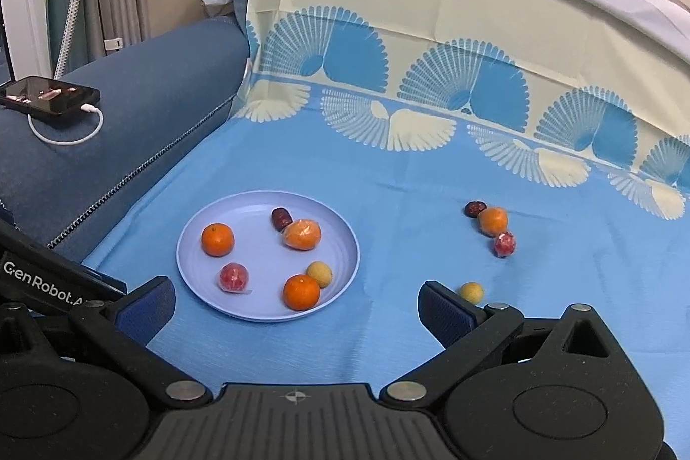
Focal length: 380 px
Could you check if the red fruit at (505, 243) is to the left or right of the small yellow fruit at (318, 270) in this image?
Right.
Assess: is the orange fruit at (301, 291) too wide for a finger spread of 0.019 m? Answer yes or no.
Yes.
Please state how far the small yellow fruit at (318, 270) has to travel left/right, up/down and forward/back, in directions relative to the camera, to get to the orange fruit at (301, 291). (Unit: metres)
Left: 0.018 m, down: 0.015 m, back: 0.026 m.
